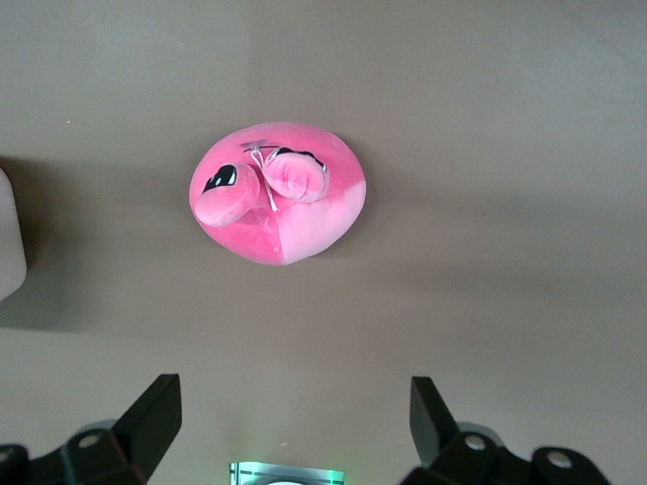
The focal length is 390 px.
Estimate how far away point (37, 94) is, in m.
0.469
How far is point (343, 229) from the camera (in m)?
0.421
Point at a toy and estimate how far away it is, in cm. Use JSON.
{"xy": [277, 191], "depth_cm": 32.9}
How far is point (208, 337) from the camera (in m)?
0.577
